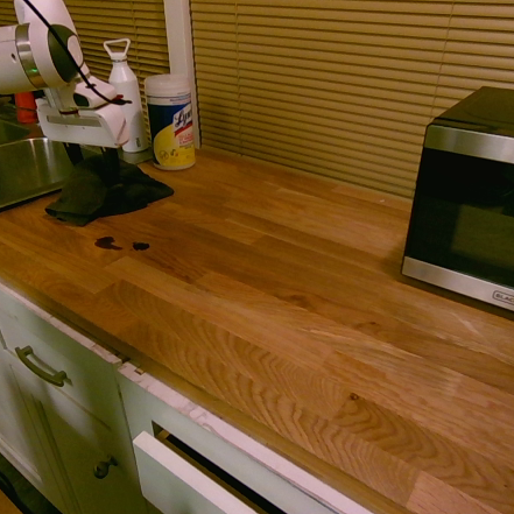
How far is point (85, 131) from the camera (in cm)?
85.6
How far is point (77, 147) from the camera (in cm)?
92.5
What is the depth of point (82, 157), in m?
0.94
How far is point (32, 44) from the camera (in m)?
0.68
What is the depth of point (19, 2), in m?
0.73
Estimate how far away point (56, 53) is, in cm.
68.7
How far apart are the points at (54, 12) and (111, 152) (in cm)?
24.2
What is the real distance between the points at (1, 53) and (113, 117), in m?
0.19
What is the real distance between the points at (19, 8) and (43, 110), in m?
0.19
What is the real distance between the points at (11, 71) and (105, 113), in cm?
15.8
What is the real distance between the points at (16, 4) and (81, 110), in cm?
17.8
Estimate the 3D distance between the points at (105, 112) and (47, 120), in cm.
16.4
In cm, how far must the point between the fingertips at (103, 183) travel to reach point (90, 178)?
3.9
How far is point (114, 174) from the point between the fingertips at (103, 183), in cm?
6.0
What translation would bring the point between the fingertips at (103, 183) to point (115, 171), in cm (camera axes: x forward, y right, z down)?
-4.4, 4.1, -1.6
